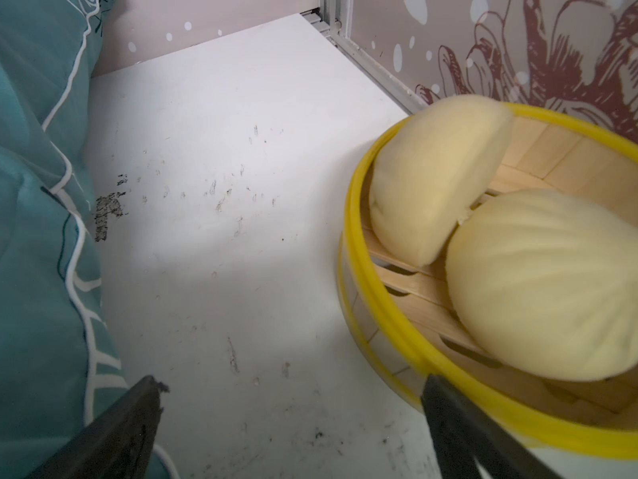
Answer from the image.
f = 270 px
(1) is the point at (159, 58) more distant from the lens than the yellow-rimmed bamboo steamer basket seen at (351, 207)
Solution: Yes.
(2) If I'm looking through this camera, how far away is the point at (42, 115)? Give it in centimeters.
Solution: 15.9 cm.
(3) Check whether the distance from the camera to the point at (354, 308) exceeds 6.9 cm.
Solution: Yes.
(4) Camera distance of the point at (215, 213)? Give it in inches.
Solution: 8.3 in.
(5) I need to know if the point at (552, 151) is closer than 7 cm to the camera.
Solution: No.
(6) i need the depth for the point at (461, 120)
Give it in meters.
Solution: 0.110 m.
